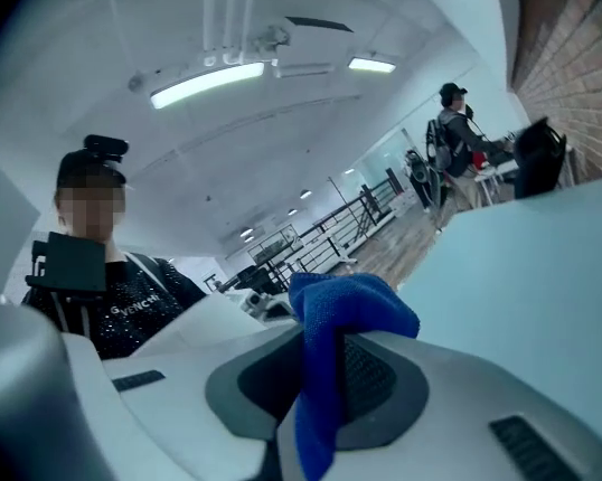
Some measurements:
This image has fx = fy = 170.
Work out whether pixel 262,90 or pixel 272,112 is the more distant one.
=> pixel 272,112
distance camera pixel 443,256
=> approx. 53.1 cm
Quick sanity check: pixel 299,340 more than 20 cm out from the camera? (yes/no)
=> no
How far does the camera sit from pixel 372,300?
=> approx. 9.4 cm
